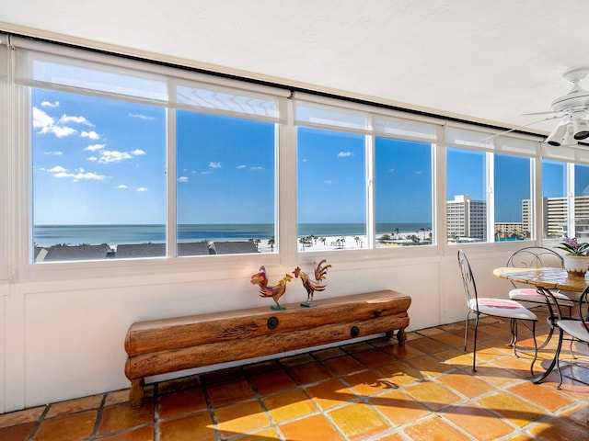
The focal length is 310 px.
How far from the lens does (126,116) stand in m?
2.45

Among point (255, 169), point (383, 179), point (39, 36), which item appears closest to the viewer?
point (39, 36)

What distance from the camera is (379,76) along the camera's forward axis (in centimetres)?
265

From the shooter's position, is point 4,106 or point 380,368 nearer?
point 4,106

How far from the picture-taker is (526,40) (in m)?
2.10

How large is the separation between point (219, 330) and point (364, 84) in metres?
2.44

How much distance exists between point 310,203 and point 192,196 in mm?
1152

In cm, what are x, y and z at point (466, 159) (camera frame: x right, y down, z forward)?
(226, -80, 405)

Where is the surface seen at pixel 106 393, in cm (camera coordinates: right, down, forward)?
(-140, 129, 229)

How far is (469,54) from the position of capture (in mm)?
2283

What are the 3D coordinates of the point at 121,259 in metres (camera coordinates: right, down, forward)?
(-1.34, 0.30, 2.39)

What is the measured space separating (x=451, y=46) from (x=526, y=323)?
3403 millimetres

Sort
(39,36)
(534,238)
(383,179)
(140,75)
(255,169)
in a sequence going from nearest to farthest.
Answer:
(39,36), (140,75), (255,169), (383,179), (534,238)

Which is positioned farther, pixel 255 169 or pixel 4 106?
pixel 255 169

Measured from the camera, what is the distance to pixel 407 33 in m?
2.01

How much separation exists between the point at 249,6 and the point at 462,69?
5.90ft

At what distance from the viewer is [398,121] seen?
11.5 feet

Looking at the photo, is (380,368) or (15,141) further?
(380,368)

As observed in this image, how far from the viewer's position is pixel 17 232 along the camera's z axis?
211 centimetres

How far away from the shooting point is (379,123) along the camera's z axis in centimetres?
338

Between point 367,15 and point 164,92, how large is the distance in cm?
164

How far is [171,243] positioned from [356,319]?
1.75 m

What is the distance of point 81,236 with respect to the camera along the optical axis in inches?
91.4
